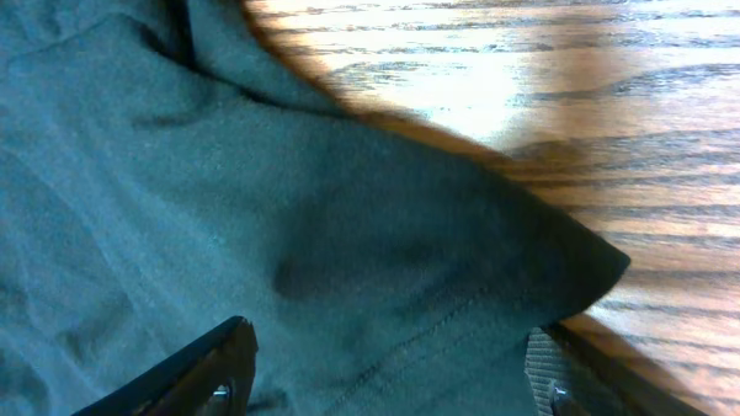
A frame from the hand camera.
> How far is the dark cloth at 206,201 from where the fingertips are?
~7 cm
